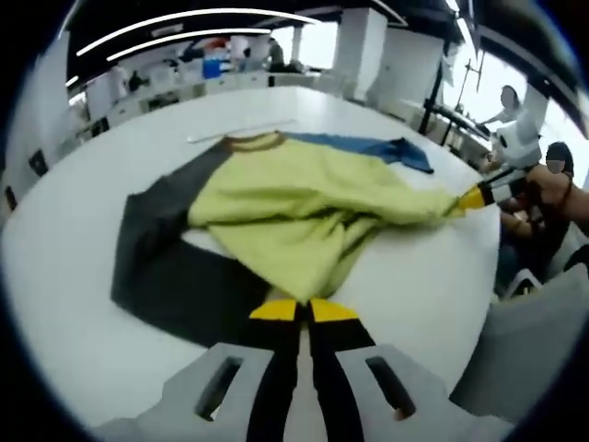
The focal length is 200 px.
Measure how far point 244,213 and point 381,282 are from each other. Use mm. That's roughly 150 mm.
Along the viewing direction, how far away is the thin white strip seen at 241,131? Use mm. Looks like 405 mm.
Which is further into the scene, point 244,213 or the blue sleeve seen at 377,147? That would be the blue sleeve seen at 377,147.
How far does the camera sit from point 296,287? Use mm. Close to 118 mm.
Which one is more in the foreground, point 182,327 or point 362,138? Going with point 182,327.
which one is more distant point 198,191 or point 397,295 Point 198,191 is deeper.
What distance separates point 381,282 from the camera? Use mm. It's 174 mm away.
